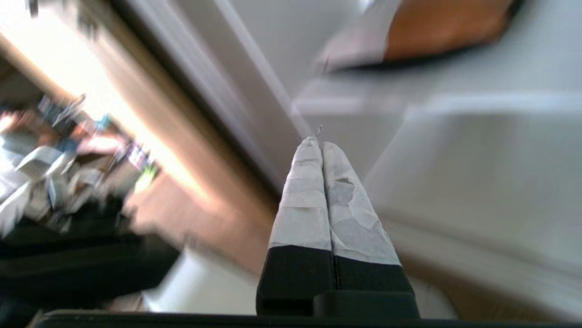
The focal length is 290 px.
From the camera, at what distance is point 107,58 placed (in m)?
0.753

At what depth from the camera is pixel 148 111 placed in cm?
90.0

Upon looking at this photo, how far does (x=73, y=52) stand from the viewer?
34.20 inches

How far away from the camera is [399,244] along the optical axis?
885mm

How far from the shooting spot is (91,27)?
25.33 inches

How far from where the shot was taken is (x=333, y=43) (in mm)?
710

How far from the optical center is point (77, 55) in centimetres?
87.3

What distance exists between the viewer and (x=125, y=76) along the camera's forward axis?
792mm

